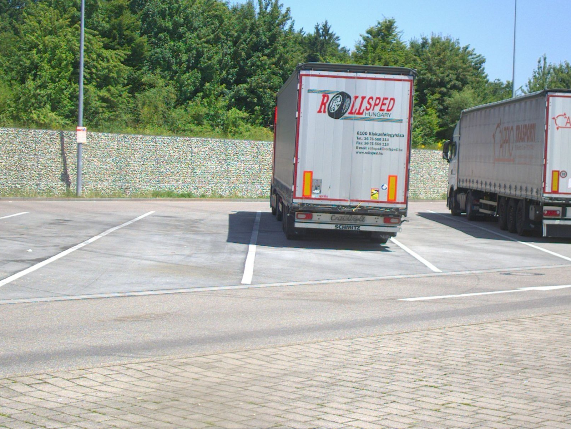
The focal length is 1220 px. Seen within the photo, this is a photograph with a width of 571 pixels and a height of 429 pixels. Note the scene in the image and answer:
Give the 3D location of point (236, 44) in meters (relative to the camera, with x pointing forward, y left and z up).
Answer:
(58.93, 2.35, 8.11)

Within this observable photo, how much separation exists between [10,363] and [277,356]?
7.29 ft

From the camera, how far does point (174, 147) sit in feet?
171

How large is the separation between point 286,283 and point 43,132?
98.5 ft

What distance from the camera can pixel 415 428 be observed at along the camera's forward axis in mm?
7256

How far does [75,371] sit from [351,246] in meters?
18.2

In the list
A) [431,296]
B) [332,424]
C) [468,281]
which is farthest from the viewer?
[468,281]

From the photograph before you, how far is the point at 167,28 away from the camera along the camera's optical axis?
57.0 meters

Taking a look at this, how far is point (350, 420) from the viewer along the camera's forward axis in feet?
24.2

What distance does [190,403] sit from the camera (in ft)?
25.4

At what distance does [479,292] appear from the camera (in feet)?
58.8

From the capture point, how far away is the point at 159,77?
54.3m

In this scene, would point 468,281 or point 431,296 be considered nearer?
point 431,296

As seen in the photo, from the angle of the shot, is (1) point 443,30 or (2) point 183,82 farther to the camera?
(1) point 443,30

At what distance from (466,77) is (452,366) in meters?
62.8

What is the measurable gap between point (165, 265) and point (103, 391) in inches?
523

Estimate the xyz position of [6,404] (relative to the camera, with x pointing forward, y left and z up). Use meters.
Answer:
(7.56, 1.73, -1.17)

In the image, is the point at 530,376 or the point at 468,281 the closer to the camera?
the point at 530,376

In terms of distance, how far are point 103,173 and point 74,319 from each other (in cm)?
3612

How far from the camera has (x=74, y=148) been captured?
48.5m

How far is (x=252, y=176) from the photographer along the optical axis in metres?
55.2

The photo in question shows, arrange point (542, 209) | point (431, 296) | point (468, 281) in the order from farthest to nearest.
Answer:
point (542, 209), point (468, 281), point (431, 296)

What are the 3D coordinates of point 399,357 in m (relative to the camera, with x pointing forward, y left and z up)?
(10.05, -0.94, -1.17)
